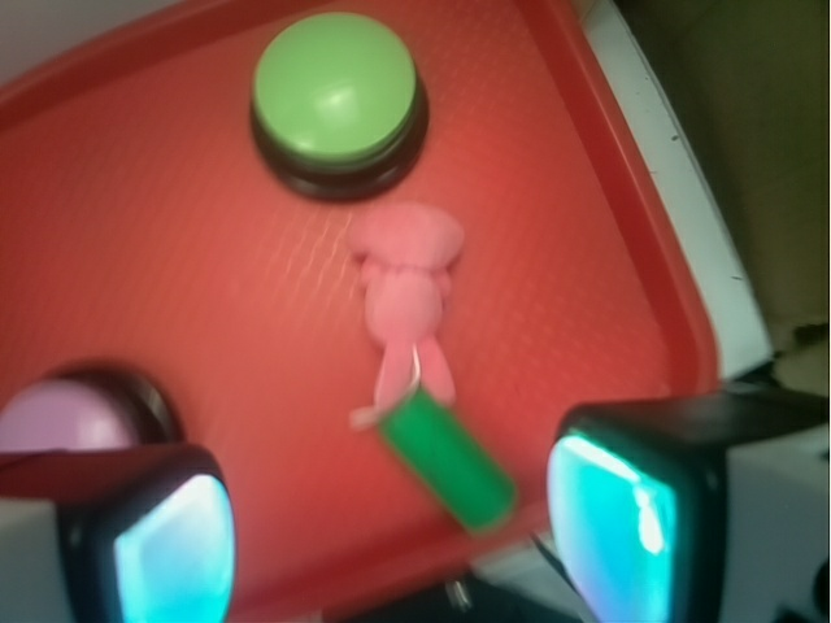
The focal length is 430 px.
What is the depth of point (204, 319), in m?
0.205
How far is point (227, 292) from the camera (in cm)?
20.6
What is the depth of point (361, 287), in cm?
19.3
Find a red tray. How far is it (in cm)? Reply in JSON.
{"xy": [157, 252], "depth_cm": 20.7}
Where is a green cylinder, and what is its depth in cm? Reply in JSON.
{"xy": [422, 431], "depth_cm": 17.4}
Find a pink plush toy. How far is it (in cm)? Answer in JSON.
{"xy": [408, 243], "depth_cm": 17.7}
